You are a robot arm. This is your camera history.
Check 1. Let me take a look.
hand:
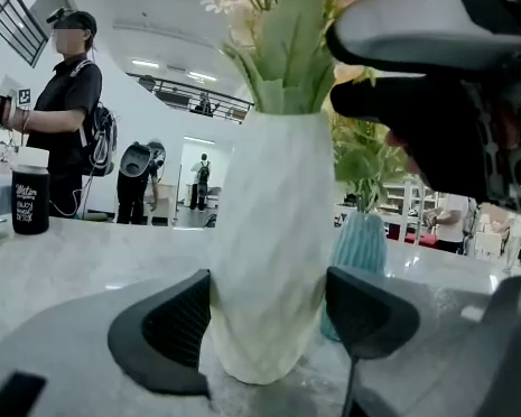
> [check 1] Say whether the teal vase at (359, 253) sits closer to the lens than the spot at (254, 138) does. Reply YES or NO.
NO
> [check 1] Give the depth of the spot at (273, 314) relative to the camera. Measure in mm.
80 millimeters
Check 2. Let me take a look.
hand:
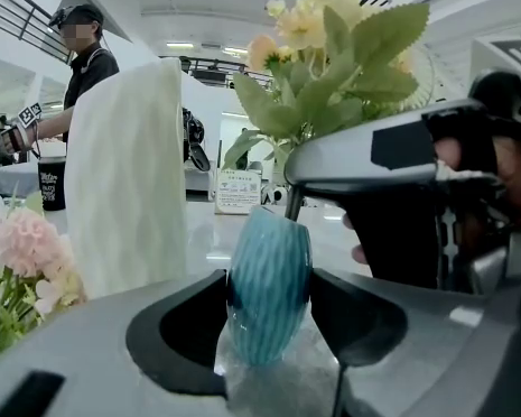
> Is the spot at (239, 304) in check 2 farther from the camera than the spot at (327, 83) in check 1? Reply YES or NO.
YES
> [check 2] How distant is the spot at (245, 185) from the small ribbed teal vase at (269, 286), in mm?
378 millimeters
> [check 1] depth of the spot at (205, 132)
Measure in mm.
4516 millimeters
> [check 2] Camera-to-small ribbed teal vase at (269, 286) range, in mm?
82 millimeters
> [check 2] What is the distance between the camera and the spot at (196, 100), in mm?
2879 millimeters
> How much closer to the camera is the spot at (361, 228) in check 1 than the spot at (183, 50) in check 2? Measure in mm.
4427 millimeters
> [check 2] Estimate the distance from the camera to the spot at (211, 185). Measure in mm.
3151 millimeters
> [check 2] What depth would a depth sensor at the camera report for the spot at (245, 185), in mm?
444 millimeters
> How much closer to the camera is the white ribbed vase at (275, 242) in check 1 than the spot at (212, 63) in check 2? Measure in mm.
3833 millimeters
